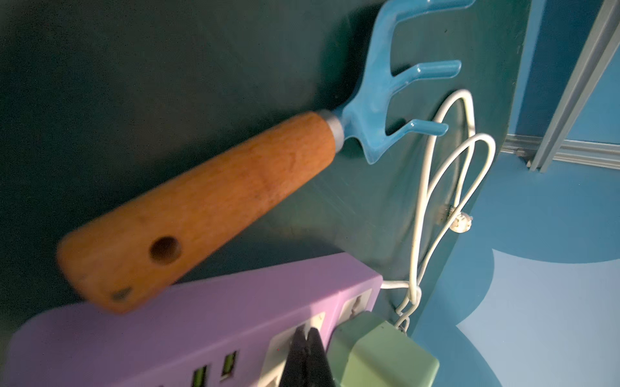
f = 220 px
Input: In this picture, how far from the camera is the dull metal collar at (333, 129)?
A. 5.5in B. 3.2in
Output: B.
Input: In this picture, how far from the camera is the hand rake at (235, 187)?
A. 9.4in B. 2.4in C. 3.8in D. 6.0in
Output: B.
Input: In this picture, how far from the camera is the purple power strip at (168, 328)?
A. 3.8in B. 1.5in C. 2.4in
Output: C.
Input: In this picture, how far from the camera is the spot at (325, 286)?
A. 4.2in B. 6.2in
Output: A.
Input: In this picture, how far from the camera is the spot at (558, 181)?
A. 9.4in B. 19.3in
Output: B.
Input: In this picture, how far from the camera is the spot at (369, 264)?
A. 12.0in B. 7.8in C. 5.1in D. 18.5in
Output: B.
